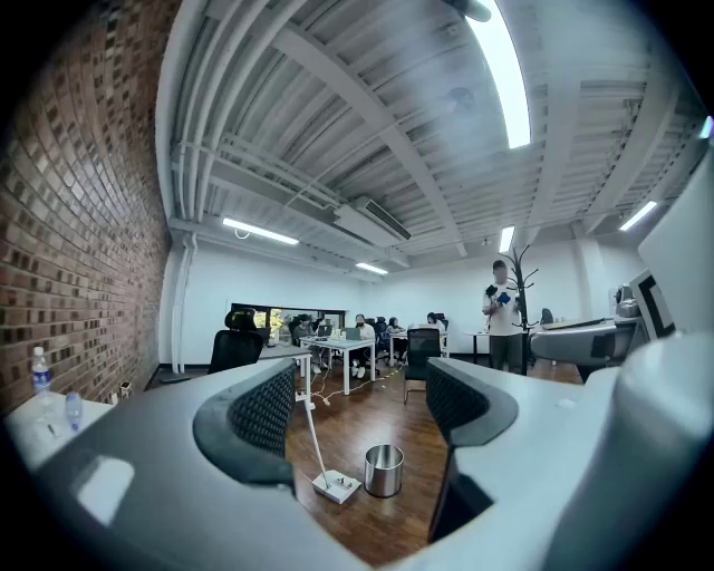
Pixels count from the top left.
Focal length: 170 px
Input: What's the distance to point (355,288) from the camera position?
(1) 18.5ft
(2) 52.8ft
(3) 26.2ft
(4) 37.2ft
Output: 1
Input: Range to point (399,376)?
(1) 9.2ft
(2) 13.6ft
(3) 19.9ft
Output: 1
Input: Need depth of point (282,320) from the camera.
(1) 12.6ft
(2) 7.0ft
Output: 1
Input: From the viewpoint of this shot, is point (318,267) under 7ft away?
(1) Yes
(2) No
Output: 2
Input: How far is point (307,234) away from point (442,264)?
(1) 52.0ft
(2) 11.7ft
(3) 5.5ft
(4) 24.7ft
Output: 2
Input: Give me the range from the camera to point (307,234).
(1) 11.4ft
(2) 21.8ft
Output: 1
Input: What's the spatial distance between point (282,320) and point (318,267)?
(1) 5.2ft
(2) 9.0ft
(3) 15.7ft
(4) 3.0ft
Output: 1
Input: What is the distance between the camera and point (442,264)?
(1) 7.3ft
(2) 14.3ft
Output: 2
